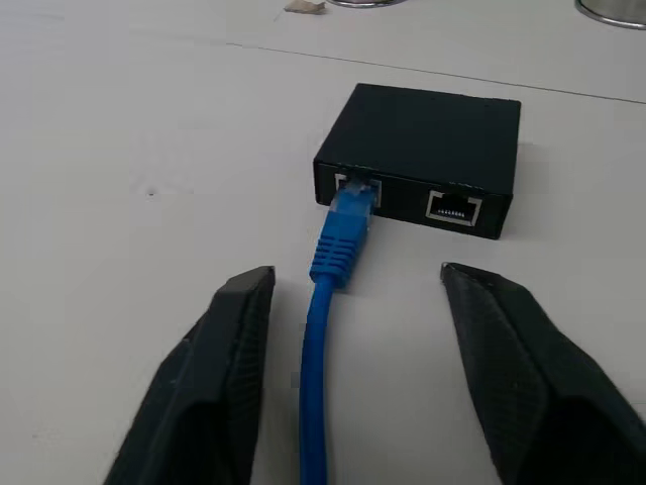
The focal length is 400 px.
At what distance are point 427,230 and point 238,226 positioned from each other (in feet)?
0.196

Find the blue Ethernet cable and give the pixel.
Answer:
(315, 335)

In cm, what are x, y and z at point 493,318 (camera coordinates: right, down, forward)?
(3.2, 1.4, 7.3)

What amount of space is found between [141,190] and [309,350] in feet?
0.305

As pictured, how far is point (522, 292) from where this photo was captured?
76mm

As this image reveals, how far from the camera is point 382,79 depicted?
0.189m

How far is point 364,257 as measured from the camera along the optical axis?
0.117 m

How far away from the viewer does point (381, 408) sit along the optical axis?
87mm

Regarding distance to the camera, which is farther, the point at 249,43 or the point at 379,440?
the point at 249,43

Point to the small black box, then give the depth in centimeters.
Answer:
(424, 152), 11.9 centimeters

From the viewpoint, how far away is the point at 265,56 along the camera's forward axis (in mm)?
216

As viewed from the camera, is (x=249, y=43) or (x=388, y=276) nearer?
(x=388, y=276)

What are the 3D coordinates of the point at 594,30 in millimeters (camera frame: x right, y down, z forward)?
(147, -112, 209)

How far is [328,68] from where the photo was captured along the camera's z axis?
0.661 ft

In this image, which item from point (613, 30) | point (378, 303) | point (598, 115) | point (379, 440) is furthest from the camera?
point (613, 30)

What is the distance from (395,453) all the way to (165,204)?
0.107 meters

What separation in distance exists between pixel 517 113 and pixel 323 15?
0.558ft

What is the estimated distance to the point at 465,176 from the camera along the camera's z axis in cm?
11.0

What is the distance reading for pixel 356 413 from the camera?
0.087 metres
